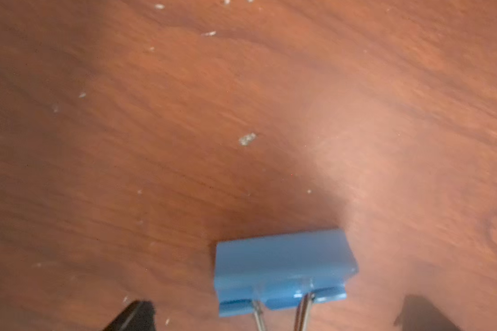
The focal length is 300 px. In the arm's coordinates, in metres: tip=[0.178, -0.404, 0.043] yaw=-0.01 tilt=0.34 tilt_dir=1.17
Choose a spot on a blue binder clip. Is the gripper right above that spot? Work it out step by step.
Blue binder clip: pixel (283, 265)
Going straight down, the gripper lands at: (275, 272)
Offset right in the image ≈ 0.003 m
Offset up in the image ≈ 0.001 m
Image right, in the arm's axes = (cos(yaw), sin(yaw)) = (cos(-0.01), sin(-0.01)) = (1.000, -0.010)
Image up, in the arm's axes = (-sin(yaw), cos(yaw)) = (0.010, 1.000)
Move = offset right × image right + offset up × image up = 0.003 × (1.000, -0.010) + 0.001 × (0.010, 1.000) = (0.003, 0.001) m
New position = tip + move = (0.178, -0.404) + (0.003, 0.001) = (0.181, -0.403) m
Length of the move = √(0.003² + 0.001²) = 0.003 m
Lined up (within 0.02 m)? 0.003 < 0.02, so yes
